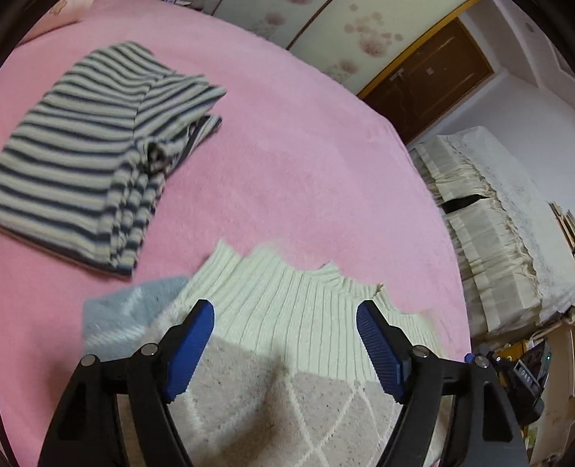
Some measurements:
Input: Measure the pink bed cover located at (302, 168) to the spot at pixel (182, 102), straight line.
Output: Roughly 8.0in.
Input: Range to the spot at pixel (268, 368)?
Output: Roughly 6.0in.
Input: Find the distance between the spot at pixel (355, 56) and the spot at pixel (216, 205).
Output: Roughly 75.1in.
Input: What distance is the pink bed cover located at (302, 168) from the camera at?
Output: Roughly 13.7in.
Input: Estimate how far from the lens the spot at pixel (376, 222) is.
Output: Roughly 15.5in.
Input: closest to cam between the spot at pixel (455, 170) and the spot at pixel (216, 205)?
Output: The spot at pixel (216, 205).
Input: what is distance of the spot at pixel (355, 56) to the camera
Output: Roughly 54.8in.
Input: What's the camera depth reading for the spot at pixel (169, 118)?
Output: Roughly 7.4in.
